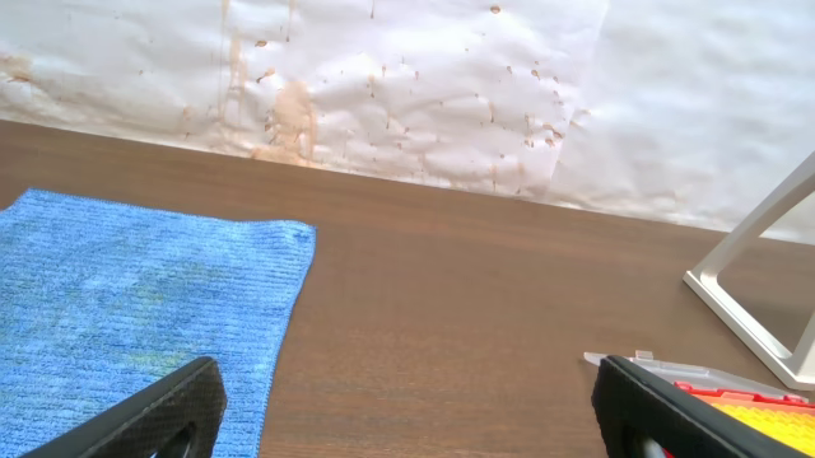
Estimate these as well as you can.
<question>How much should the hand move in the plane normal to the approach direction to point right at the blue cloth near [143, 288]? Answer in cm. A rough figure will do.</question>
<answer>Left by 22 centimeters, down by 12 centimeters.</answer>
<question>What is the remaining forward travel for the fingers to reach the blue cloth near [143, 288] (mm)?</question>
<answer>Approx. 197 millimeters.</answer>
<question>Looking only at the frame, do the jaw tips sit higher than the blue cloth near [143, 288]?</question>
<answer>No.</answer>
